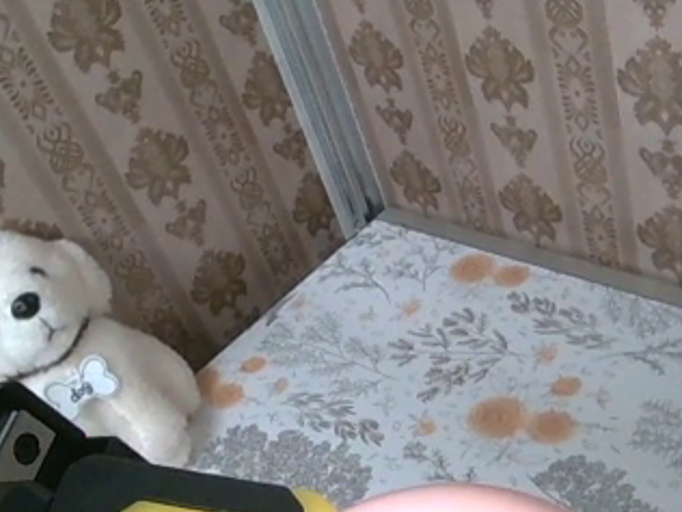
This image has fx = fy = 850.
Depth of the spot at pixel <180, 281> from the viewer? -> Roughly 81.5 centimetres.
What distance separates the spot at pixel <486, 379> from the spot at pixel <11, 335>? -> It comes to 35.2 centimetres.
Give an estimate of the distance between the spot at pixel <268, 137> and the spot at pixel <355, 173>. -> Around 10.8 centimetres.
From the viewpoint of this shot, is the spot at pixel <268, 137> under 60 centimetres away? Return a boolean. -> false
Length of the straight line joining the spot at pixel <180, 281> and the spot at pixel <490, 268>? -> Around 29.6 centimetres, point to point.
What is the distance between the camera and the spot at pixel <413, 366>? -> Maybe 67.8 centimetres.
Depth of the spot at pixel <11, 335> from the viewer? -> Its depth is about 60.2 centimetres.
